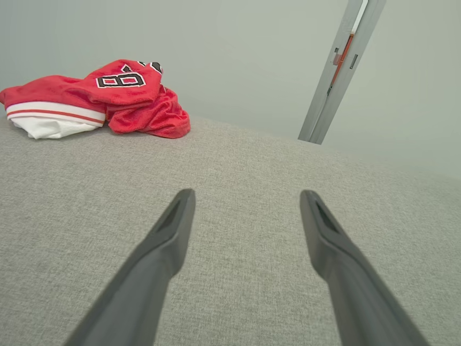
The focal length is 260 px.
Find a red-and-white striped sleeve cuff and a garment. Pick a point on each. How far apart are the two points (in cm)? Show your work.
Red-and-white striped sleeve cuff: at (62, 111), depth ≈ 30.4 cm
Garment: at (119, 97), depth ≈ 32.3 cm
Gap in the image plane ≈ 6.5 cm
Depth gap = 32.3 - 30.4 = 1.9 cm
Total distance = sqrt(gap in the image plane^2 + depth gap^2) = sqrt(6.5^2 + 1.9^2) = 6.8 cm
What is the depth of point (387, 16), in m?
0.59
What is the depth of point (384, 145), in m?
0.77
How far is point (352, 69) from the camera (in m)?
0.66
